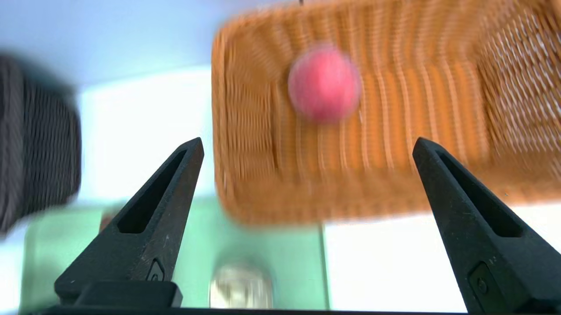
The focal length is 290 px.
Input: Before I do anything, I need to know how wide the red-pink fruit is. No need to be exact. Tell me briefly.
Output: Best guess: 0.07 m.
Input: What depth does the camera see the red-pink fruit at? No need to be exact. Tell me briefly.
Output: I'd say 0.25 m.
